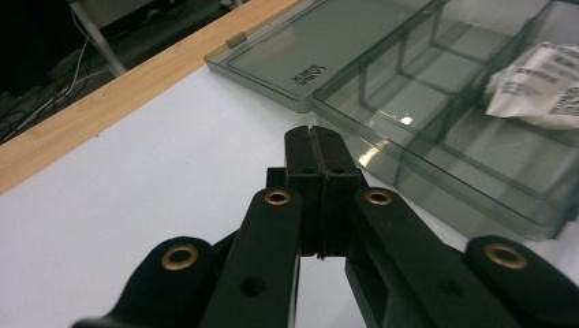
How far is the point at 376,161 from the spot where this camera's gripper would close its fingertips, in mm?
75

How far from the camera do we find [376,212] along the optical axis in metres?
0.073

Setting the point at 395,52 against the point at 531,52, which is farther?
the point at 395,52

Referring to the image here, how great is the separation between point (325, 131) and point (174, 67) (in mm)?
268

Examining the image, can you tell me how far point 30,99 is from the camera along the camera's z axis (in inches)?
57.85

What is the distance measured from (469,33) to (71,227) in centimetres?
34.9

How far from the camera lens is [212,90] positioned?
0.860ft

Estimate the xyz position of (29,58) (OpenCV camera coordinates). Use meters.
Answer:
(-1.305, -0.531, 1.476)

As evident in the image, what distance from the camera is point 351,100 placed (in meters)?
0.216

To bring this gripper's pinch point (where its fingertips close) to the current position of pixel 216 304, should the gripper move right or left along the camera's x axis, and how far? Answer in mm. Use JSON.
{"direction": "left", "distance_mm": 22}

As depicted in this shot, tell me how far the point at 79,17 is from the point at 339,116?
1.477 meters

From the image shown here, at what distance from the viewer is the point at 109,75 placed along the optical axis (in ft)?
4.923

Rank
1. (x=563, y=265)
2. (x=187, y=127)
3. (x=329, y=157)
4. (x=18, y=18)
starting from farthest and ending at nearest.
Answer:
1. (x=18, y=18)
2. (x=187, y=127)
3. (x=563, y=265)
4. (x=329, y=157)

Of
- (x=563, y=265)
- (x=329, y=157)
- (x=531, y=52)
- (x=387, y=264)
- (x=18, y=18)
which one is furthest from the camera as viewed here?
(x=18, y=18)

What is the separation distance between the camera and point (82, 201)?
0.207 metres

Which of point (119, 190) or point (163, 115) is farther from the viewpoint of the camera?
point (163, 115)

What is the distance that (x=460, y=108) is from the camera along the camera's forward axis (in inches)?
7.53

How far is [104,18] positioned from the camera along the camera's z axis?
1.313 meters

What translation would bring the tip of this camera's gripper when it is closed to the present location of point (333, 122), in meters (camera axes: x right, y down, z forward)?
(0.016, -0.026, 0.062)

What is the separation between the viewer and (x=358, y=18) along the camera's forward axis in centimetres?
29.9

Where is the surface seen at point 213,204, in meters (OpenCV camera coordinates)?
(-0.049, 0.026, 0.192)

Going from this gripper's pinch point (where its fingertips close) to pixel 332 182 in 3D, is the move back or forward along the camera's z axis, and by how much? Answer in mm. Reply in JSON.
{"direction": "back", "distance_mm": 27}

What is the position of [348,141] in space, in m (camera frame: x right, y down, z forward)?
(0.037, -0.014, 0.187)

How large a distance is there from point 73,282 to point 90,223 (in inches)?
1.50

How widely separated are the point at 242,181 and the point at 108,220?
92 mm

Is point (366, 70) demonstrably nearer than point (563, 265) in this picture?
No

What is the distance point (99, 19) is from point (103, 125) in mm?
1346
